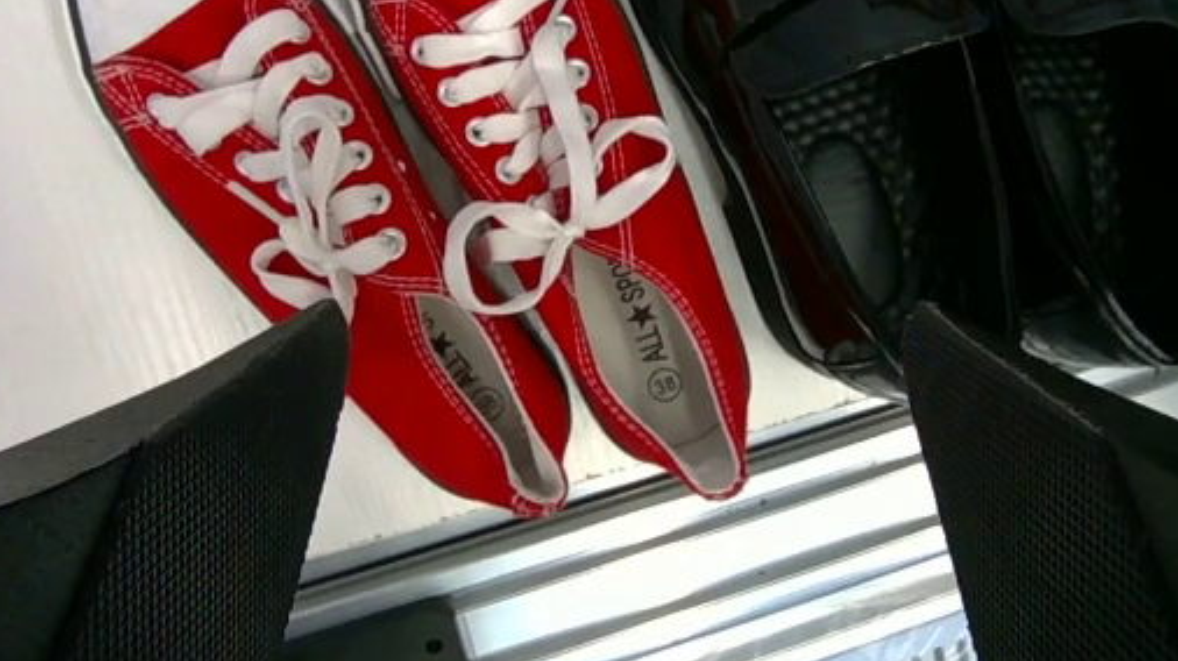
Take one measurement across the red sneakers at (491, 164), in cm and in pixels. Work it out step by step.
Actual size: about 15.9 cm
Opposite edges: (215, 262), (657, 107)
Size in pixels = sqrt((657 - 215)^2 + (262 - 107)^2) = 468 px
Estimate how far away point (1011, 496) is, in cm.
11.0
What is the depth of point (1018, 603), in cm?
10.8
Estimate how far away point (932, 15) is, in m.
0.283
